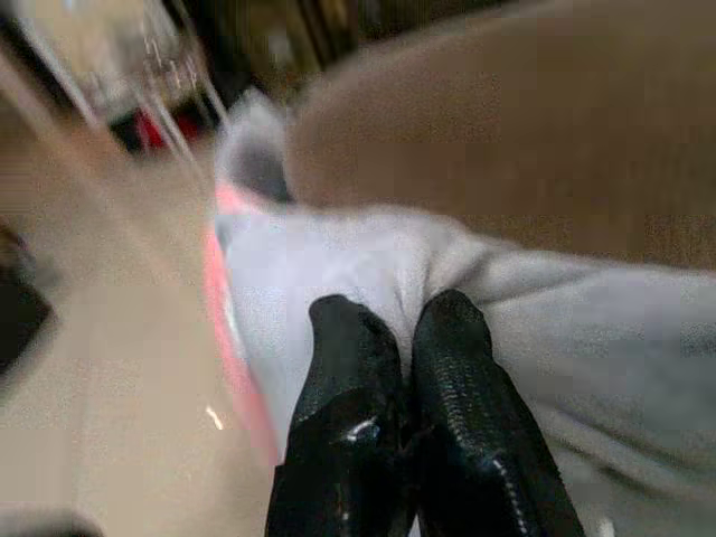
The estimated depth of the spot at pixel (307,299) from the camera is 10.6 cm.
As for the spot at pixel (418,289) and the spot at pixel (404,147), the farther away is the spot at pixel (404,147).
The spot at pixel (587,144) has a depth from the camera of 27.0 cm.
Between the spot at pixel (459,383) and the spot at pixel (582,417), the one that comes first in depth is the spot at pixel (459,383).
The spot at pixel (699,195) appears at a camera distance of 22.2 cm.
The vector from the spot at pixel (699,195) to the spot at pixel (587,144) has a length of 6.8 cm.
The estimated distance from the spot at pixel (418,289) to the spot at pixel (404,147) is 28.4 cm.
